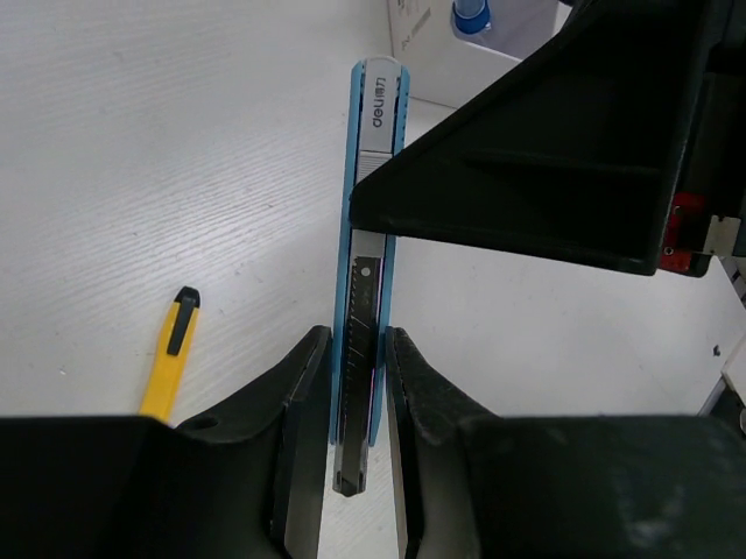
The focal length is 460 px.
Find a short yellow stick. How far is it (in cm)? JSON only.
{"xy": [169, 368], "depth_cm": 24.1}
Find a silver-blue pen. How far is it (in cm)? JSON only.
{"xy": [375, 111], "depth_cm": 13.7}
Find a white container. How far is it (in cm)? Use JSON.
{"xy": [427, 63], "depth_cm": 33.1}
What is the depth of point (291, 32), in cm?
32.7
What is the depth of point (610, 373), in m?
0.41
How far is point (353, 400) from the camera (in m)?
0.13
